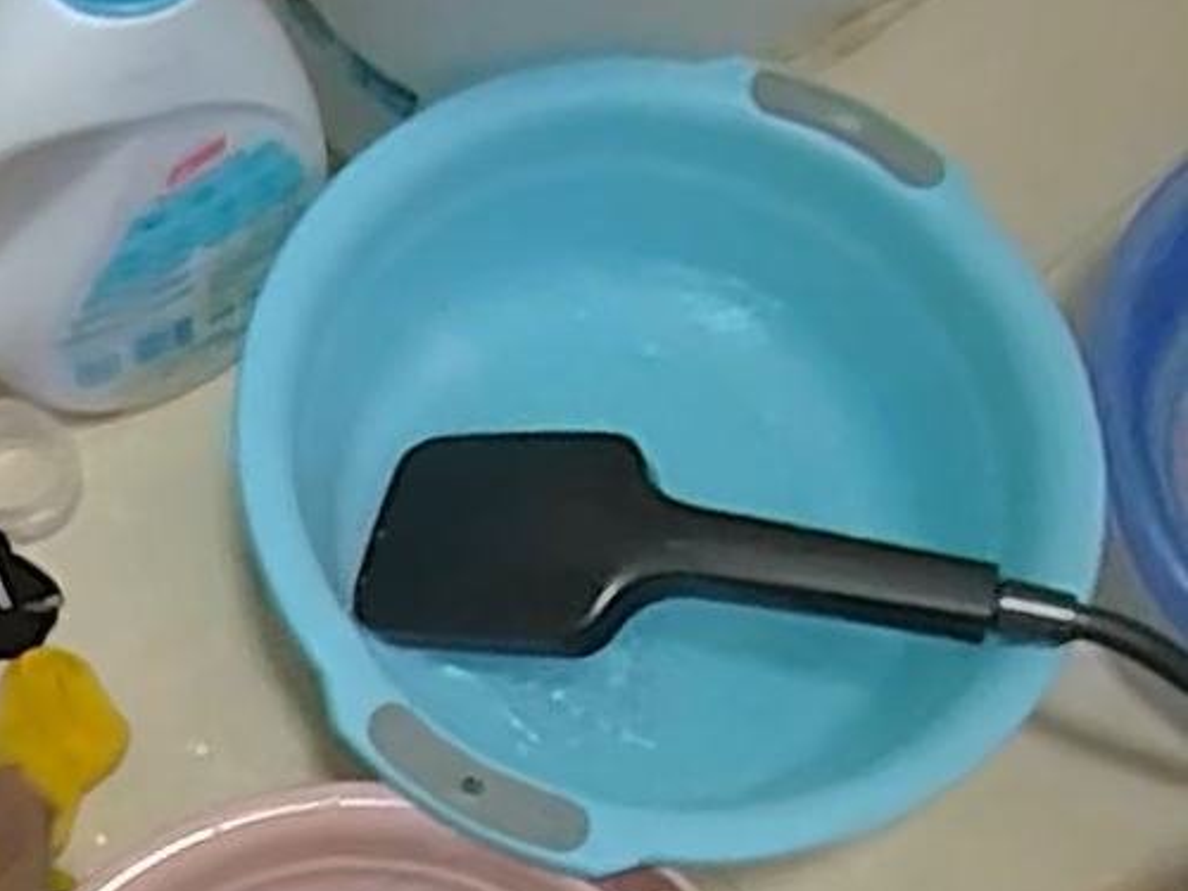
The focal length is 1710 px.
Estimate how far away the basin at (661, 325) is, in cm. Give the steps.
Endpoints: (235, 463), (1103, 463)
Real size ≈ 34.9 cm
Apparent size = 1103 - 235 = 868 px
Distance = focal length · real size / apparent size = 1710 · 34.9 / 868 = 68.8 cm
